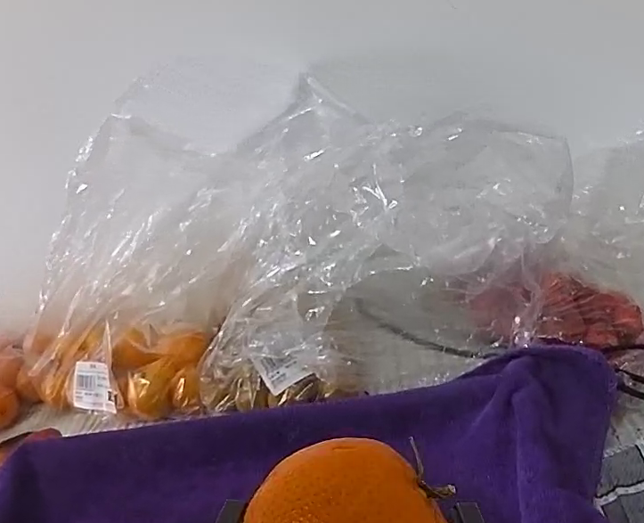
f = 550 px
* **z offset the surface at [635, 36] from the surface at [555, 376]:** 9.2 centimeters.
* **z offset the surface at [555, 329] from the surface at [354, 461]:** 21.8 centimeters.
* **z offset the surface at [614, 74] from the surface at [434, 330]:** 5.3 centimeters.
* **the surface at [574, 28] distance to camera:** 37.0 centimeters.
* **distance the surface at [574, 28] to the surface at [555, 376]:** 27.4 centimeters.
